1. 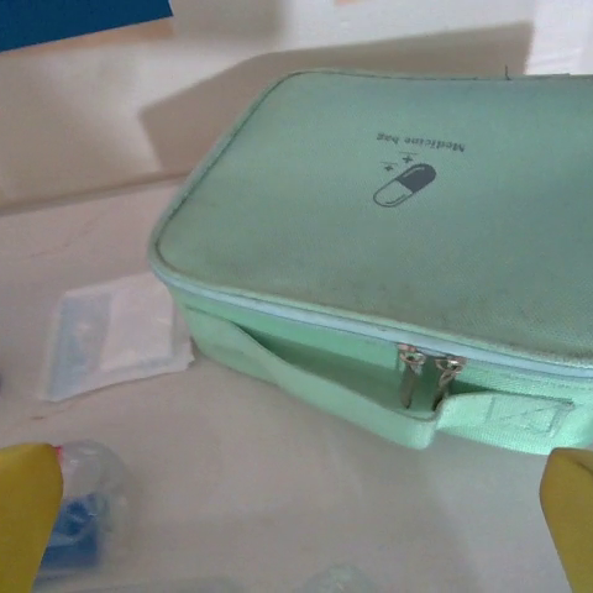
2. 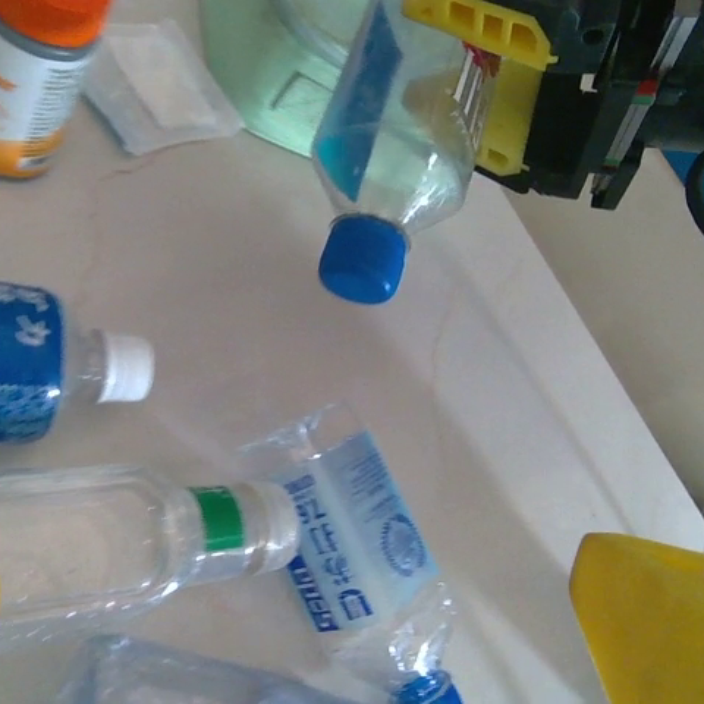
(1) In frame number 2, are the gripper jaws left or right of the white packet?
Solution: Right.
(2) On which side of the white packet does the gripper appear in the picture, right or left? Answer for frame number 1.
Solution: Right.
